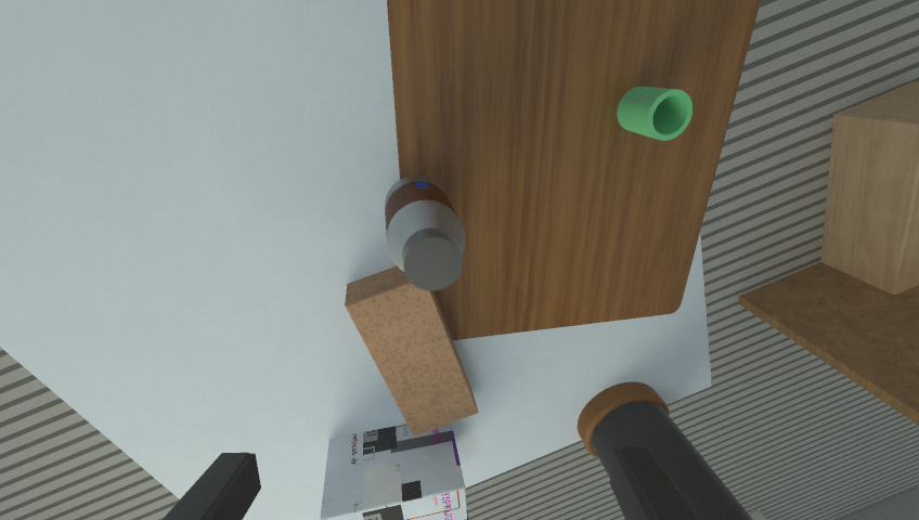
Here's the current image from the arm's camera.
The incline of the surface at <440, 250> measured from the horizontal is 0 deg.
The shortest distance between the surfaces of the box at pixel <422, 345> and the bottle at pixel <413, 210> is 1.7 cm.
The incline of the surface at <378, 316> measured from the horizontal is 0 deg.
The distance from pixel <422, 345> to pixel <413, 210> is 12.0 cm.
